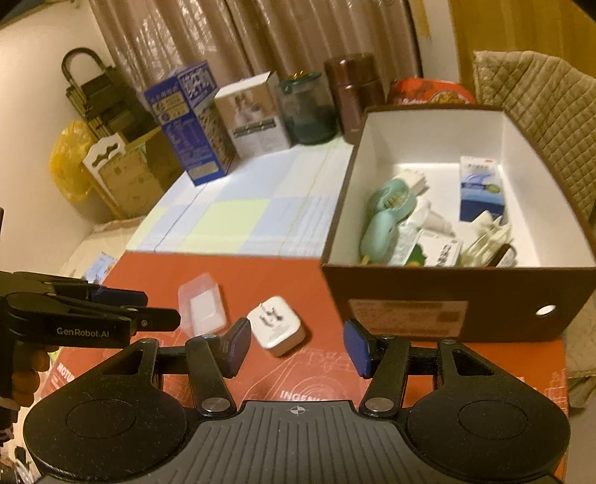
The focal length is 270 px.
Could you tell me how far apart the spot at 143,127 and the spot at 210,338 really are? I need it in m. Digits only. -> 2.177
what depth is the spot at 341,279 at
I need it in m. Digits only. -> 0.214
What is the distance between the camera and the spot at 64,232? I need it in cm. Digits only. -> 132.8
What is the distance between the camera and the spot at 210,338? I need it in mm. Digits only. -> 100
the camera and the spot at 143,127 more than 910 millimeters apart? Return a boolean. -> True
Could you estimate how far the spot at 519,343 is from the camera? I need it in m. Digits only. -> 0.209
